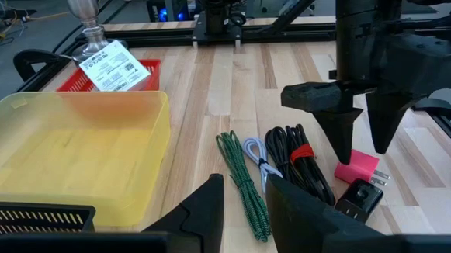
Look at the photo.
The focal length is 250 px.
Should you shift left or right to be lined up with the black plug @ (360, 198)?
right
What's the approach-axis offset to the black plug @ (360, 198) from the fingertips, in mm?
approximately 129 mm
